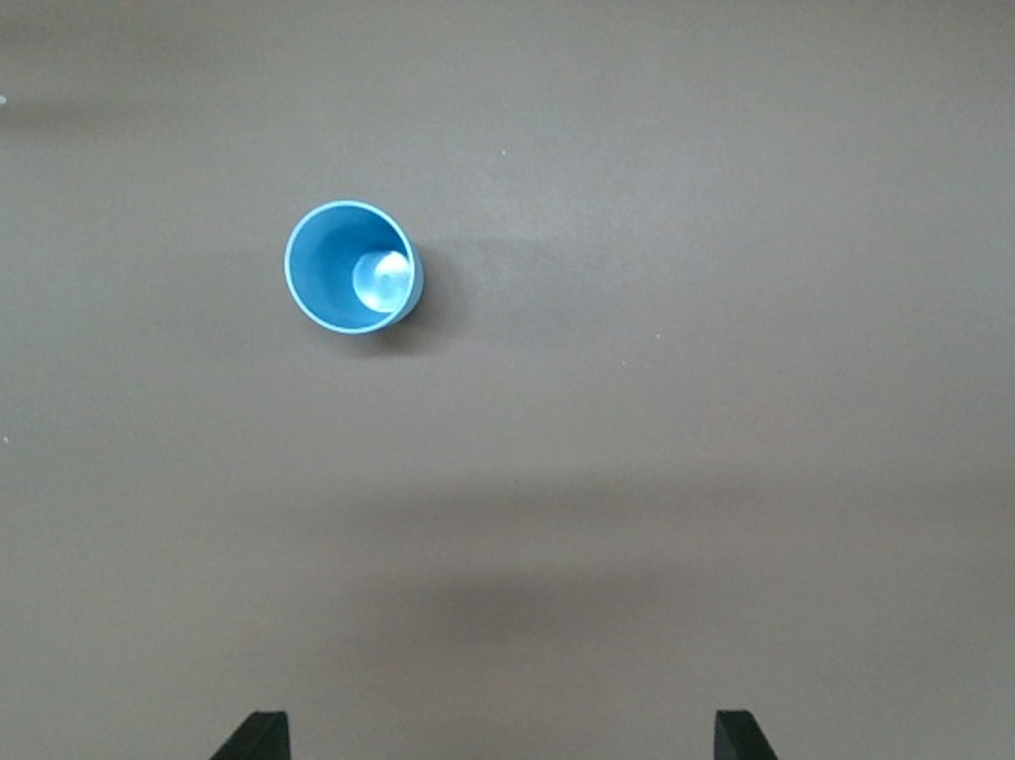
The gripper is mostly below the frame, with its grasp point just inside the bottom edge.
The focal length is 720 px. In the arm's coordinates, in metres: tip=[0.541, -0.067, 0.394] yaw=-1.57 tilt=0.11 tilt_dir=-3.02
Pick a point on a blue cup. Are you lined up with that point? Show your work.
Blue cup: pixel (352, 264)
Spot straight below the gripper: (530, 435)
Offset right in the picture ≈ -0.127 m
Offset up in the picture ≈ 0.130 m
Picture right, in the arm's axes = (cos(yaw), sin(yaw)) = (cos(-1.57), sin(-1.57)) = (0.001, -1.000)
Picture up, in the arm's axes = (-sin(yaw), cos(yaw)) = (1.000, 0.001)
Move = offset right × picture right + offset up × picture up = -0.127 × (0.001, -1.000) + 0.130 × (1.000, 0.001) = (0.130, 0.127) m
Target = tip + move = (0.541, -0.067) + (0.130, 0.127) = (0.671, 0.060) m
Distance to move = √(0.130² + 0.127²) = 0.182 m
Lined up (within 0.02 m)? 0.182 ≥ 0.02, so no
